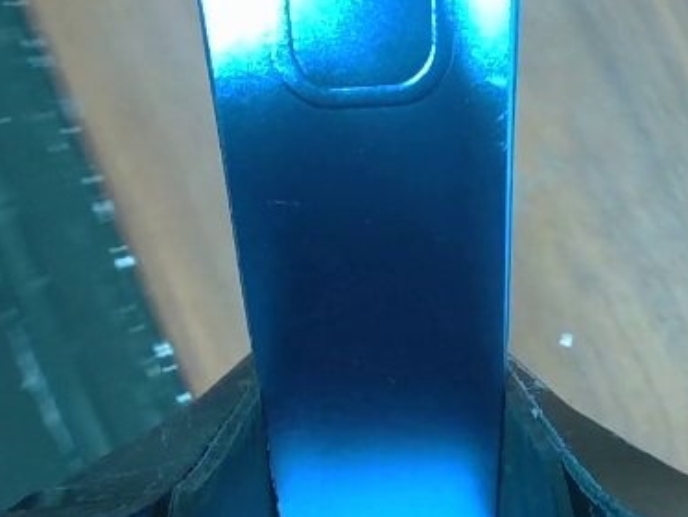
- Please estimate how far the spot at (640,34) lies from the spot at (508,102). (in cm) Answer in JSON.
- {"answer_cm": 21.1}
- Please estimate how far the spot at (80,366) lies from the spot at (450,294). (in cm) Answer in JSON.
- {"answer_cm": 26.4}
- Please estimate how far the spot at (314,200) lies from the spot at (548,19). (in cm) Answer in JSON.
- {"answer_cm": 21.4}
